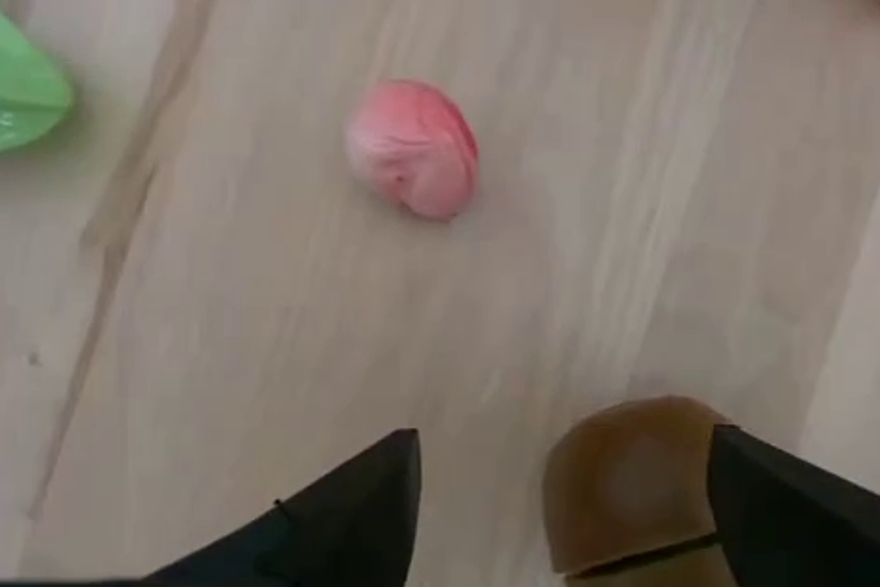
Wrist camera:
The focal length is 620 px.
Q1. Could you work out the full three-part move from my fingertips to the smooth brown oval toy seen at (638,555)? Answer in inches. Return JSON. Count right and down and forward as positive.
A1. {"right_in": 0.7, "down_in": 1.0, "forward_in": 0.2}

